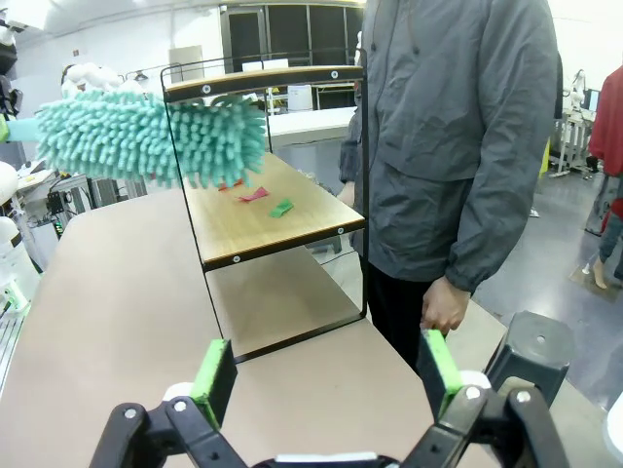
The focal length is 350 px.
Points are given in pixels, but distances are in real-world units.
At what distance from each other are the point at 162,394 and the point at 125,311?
8.49 inches

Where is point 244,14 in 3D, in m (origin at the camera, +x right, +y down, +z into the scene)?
(-1.244, -4.197, 5.457)

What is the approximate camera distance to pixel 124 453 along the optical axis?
7.6cm

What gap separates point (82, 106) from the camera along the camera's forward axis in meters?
0.32

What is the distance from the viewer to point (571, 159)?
357.0 cm

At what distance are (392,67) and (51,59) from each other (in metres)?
5.75

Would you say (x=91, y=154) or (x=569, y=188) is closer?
(x=91, y=154)

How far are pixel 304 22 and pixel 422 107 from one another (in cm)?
700.7

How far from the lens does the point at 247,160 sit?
346mm

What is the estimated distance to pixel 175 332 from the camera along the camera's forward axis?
50.1 cm

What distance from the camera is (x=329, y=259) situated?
7.652ft

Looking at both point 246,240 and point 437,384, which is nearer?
point 437,384

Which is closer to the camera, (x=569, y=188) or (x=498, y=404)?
(x=498, y=404)

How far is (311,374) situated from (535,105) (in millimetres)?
454

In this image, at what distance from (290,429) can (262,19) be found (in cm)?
685.5

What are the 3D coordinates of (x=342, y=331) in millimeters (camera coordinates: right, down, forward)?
(43, 128, 495)

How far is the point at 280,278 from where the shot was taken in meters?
0.62

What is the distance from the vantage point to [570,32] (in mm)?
3537

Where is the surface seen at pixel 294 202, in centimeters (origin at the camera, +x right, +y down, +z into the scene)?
(-2.5, -5.6, 49.3)

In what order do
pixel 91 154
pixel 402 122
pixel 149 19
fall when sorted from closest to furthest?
pixel 91 154
pixel 402 122
pixel 149 19

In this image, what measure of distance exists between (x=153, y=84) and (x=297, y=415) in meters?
5.93

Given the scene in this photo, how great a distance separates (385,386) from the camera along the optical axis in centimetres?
40.2

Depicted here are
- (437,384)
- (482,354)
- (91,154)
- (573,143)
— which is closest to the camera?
(437,384)
